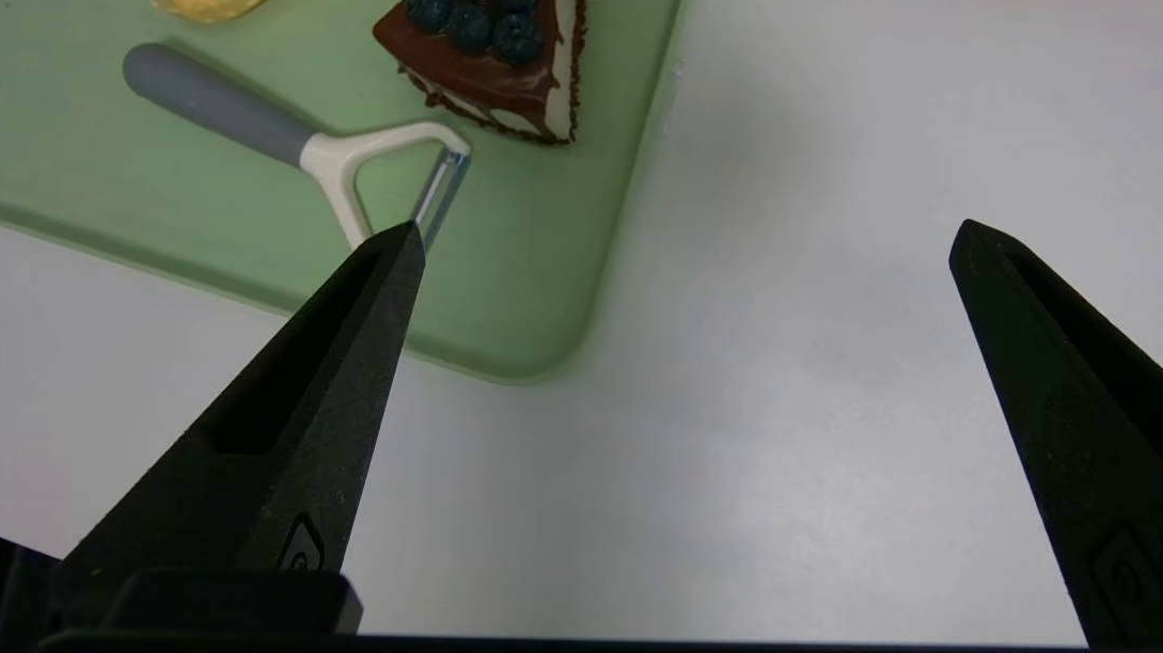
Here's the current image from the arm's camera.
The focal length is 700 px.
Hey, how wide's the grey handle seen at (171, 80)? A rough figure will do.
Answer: Around 2 centimeters, I'd say.
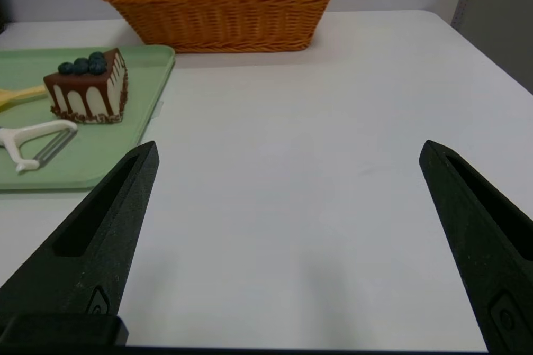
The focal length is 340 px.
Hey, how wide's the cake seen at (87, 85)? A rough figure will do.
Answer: Around 7 centimeters, I'd say.
